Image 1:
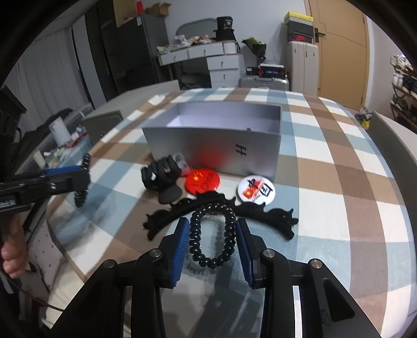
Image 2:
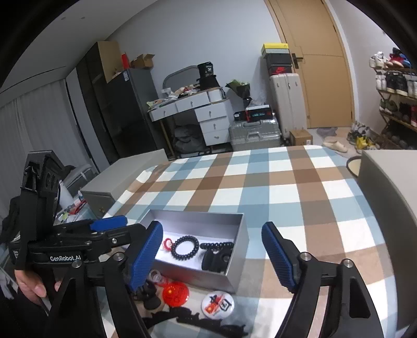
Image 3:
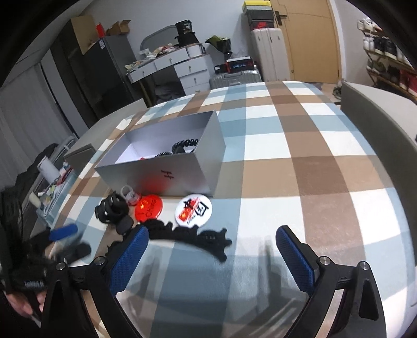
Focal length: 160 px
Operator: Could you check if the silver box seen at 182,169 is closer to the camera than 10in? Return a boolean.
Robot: True
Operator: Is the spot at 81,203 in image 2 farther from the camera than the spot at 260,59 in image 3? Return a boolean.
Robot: False
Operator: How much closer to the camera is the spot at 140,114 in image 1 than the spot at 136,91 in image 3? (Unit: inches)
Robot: 49in
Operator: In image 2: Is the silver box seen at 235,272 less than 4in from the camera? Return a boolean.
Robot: False
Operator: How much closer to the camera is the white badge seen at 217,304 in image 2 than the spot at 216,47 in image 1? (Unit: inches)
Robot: 42in
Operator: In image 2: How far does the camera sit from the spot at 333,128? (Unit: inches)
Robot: 64in
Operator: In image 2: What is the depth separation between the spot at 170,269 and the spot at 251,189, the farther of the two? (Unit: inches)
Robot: 7in
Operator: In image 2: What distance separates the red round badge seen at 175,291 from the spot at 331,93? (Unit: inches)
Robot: 94in
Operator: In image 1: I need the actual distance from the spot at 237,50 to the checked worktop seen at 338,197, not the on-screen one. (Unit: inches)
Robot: 72in
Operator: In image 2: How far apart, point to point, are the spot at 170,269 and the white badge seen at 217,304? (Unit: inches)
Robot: 3in
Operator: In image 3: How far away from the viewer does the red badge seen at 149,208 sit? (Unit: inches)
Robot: 7in
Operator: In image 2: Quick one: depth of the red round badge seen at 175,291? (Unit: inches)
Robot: 7in
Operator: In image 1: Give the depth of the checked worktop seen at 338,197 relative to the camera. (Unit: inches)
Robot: 6in
